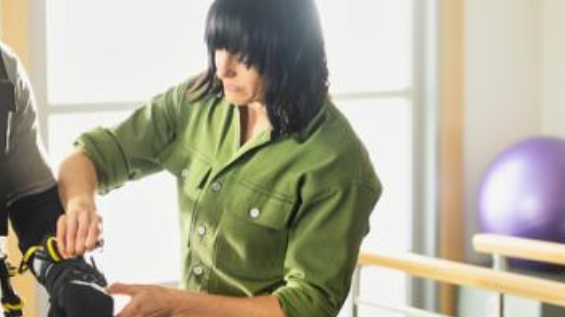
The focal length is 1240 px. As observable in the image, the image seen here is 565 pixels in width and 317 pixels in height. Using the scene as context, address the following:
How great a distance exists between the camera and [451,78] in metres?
4.95

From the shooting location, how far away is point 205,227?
2129mm

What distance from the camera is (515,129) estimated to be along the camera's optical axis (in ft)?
17.0

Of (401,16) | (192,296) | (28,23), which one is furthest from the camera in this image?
(401,16)

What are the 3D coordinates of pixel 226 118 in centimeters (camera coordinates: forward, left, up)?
(216, 10, 7)

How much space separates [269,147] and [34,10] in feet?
6.82

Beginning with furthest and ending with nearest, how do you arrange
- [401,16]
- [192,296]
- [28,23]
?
[401,16]
[28,23]
[192,296]

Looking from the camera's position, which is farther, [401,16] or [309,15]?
[401,16]

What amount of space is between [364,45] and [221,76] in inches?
113

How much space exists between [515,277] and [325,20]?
2344 mm

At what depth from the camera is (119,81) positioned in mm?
4241

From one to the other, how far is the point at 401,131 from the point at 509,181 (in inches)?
19.6

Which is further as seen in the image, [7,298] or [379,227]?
[379,227]

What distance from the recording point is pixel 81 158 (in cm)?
218

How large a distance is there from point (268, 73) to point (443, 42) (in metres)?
2.98

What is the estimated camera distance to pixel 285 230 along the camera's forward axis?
2.10 m

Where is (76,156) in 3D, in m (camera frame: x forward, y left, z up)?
(2.18, 0.37, 0.00)

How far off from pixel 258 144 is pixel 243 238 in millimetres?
163

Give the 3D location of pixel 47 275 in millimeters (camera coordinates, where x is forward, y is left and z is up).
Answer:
(1971, 379, -190)

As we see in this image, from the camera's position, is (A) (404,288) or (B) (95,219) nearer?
(B) (95,219)

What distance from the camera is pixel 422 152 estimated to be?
498 cm

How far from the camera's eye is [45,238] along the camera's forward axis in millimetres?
2009

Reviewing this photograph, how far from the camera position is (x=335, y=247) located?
205 centimetres
